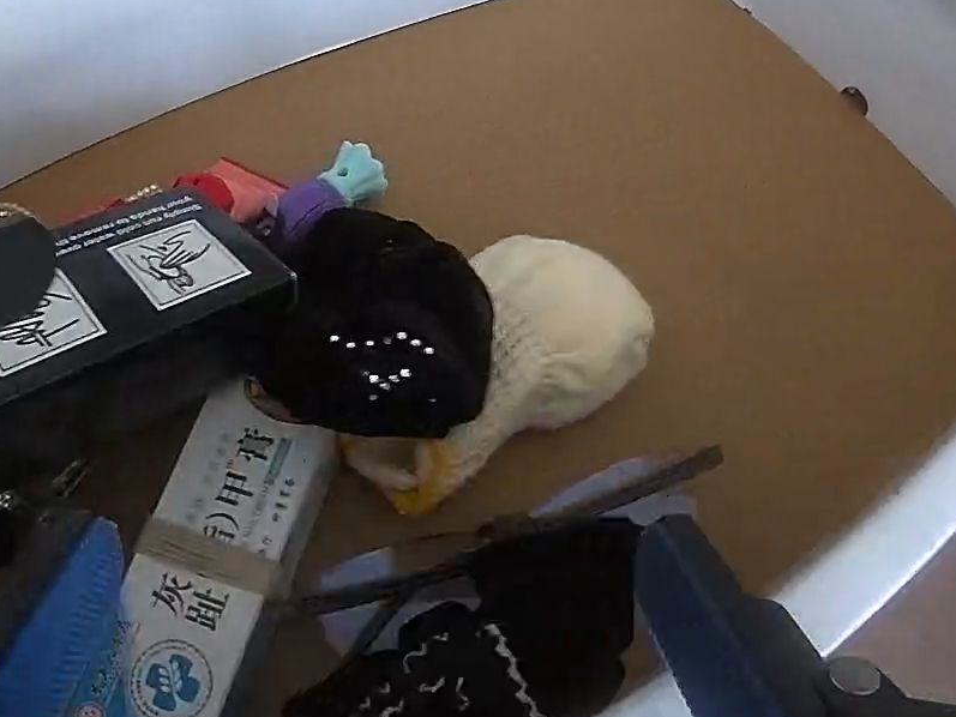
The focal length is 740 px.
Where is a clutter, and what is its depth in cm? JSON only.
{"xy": [570, 317], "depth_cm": 20.7}
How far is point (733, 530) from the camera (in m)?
0.209
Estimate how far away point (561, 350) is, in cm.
20.4
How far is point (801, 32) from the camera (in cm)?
32.5
